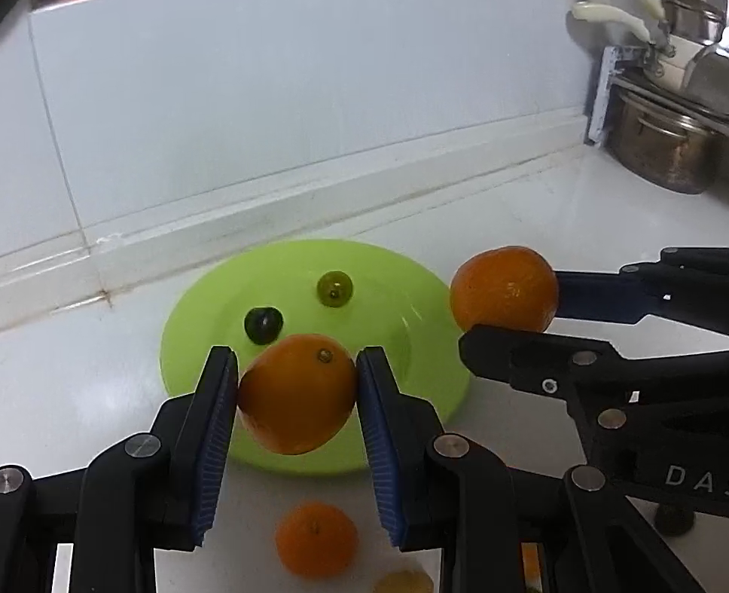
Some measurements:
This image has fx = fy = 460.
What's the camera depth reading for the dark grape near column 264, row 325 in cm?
32
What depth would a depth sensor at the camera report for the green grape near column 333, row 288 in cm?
35
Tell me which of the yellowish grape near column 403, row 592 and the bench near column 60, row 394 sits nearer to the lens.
yellowish grape
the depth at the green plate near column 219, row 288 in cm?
35
